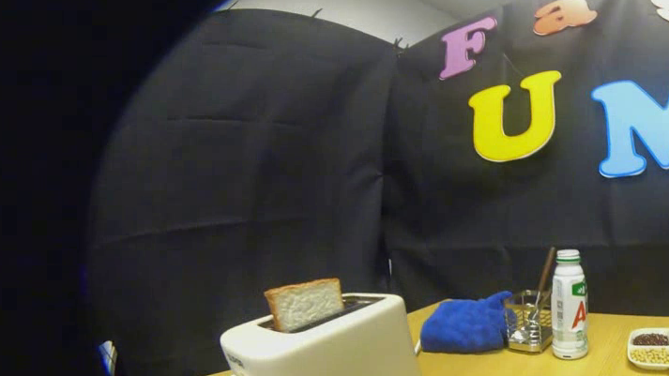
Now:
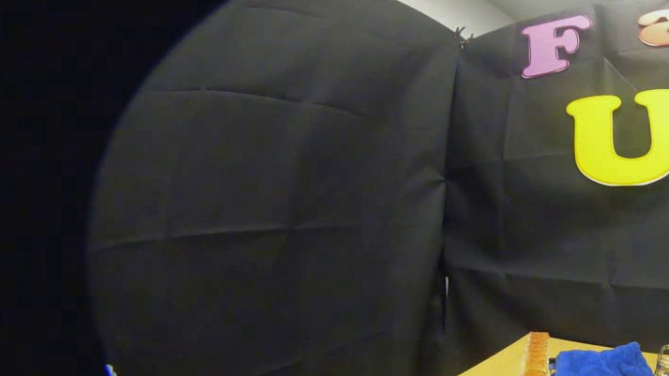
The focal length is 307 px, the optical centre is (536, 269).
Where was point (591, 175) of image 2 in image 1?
[485, 155]
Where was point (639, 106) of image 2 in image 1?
[524, 90]
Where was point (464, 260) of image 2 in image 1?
[399, 241]
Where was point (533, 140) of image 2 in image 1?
[444, 132]
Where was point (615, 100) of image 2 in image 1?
[506, 88]
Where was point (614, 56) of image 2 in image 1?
[509, 50]
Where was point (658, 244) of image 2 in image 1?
[540, 208]
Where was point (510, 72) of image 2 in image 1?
[431, 76]
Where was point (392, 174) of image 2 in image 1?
[335, 173]
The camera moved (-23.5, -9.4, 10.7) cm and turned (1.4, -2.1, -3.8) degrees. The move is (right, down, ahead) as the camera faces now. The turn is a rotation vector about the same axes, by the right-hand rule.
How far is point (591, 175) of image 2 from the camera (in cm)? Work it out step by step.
Match in image 1: (485, 155)
Lens distortion: too large to triangulate
Depth ≈ 74.7 cm
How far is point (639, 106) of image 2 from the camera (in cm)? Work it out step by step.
Match in image 1: (524, 90)
Lens distortion: too large to triangulate
Depth ≈ 66.5 cm
